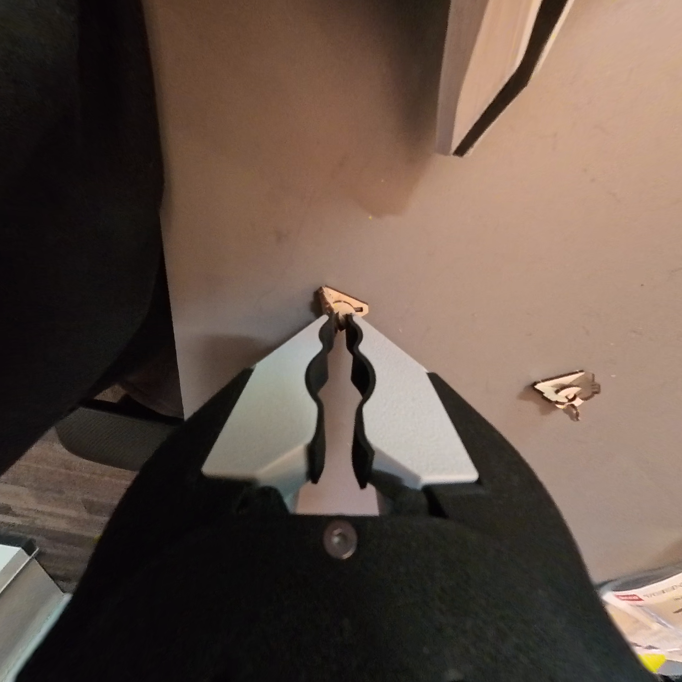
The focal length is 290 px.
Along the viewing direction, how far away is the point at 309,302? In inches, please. Roughly 6.6 inches.
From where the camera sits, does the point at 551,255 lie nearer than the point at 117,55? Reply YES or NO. NO
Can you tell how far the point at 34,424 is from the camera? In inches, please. Roughly 5.1 inches from the viewpoint.
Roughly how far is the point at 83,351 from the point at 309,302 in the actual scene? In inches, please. Around 4.3 inches.
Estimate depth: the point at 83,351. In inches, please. 5.1 inches.
